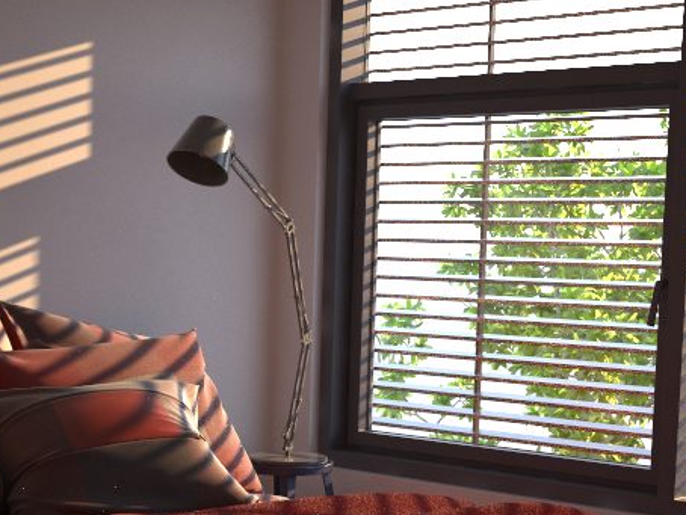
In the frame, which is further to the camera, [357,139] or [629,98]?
[357,139]

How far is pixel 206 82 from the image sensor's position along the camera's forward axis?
4955 millimetres

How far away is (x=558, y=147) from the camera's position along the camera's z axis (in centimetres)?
460

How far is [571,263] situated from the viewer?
4.54 metres

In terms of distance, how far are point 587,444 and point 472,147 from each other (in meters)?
1.15

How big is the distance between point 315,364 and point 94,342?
115cm

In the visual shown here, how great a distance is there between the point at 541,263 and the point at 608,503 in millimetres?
879

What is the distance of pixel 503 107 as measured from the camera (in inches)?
185

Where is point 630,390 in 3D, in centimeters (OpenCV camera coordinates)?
(96, 44, 437)

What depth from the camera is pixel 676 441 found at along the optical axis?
162 inches

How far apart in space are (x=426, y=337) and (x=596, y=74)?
1.16 metres

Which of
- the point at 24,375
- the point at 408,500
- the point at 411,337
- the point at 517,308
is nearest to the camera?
the point at 408,500

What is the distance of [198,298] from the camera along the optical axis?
493cm

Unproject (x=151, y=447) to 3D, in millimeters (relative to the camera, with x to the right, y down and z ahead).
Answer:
(-479, 481, 3406)

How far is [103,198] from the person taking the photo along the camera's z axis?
182 inches

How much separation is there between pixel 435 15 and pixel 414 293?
101cm

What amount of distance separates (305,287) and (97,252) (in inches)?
34.0

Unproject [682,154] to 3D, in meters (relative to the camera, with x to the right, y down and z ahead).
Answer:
(1.06, -0.32, 4.14)

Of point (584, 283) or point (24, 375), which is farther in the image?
point (584, 283)

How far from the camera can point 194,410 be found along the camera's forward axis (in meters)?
3.84

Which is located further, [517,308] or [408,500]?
[517,308]

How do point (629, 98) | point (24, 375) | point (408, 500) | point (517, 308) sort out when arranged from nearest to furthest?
point (408, 500) → point (24, 375) → point (629, 98) → point (517, 308)

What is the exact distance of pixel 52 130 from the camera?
176 inches
